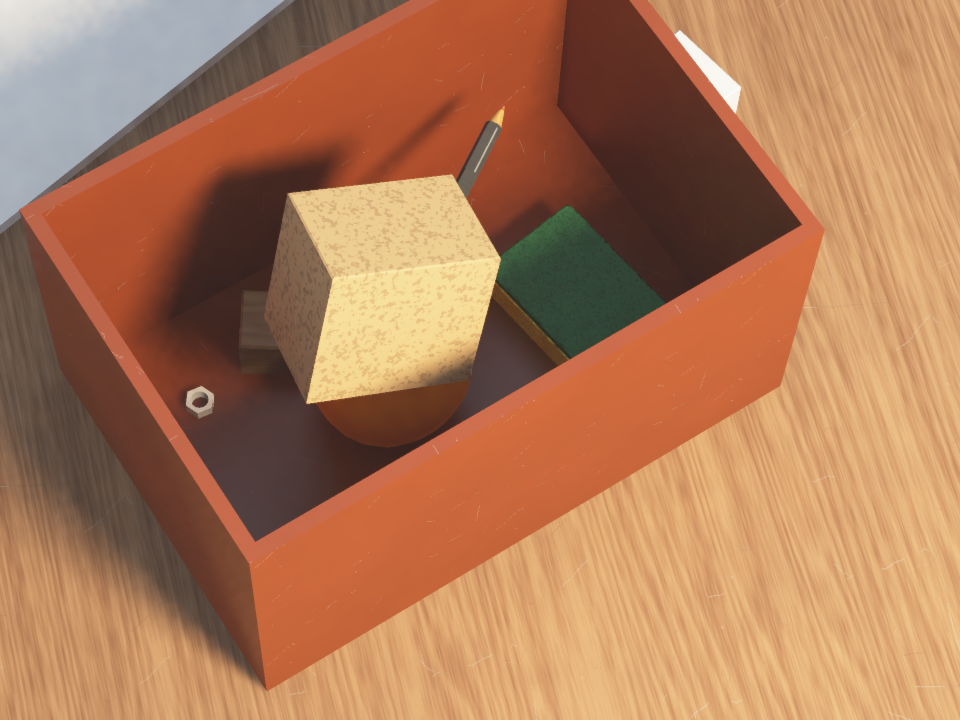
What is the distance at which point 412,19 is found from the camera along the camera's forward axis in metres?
1.349

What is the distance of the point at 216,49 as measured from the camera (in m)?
1.523

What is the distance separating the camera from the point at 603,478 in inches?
55.69

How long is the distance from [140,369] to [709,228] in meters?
0.305

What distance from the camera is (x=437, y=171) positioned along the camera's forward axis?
4.922 feet

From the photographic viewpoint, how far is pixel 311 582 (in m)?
1.294

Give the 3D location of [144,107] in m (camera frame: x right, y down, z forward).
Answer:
(-0.174, -0.131, 1.507)

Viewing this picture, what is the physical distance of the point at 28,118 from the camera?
59.16 inches

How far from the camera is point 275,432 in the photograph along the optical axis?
4.714ft

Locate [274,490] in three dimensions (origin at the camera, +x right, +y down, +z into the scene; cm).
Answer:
(-10.1, 6.4, 142.4)

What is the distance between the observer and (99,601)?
140.1 centimetres

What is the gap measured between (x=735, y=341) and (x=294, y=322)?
20.8 centimetres

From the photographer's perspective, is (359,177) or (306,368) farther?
(359,177)

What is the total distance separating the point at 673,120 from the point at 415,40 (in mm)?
128

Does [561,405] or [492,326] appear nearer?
[561,405]

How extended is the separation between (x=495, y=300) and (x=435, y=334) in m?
0.156
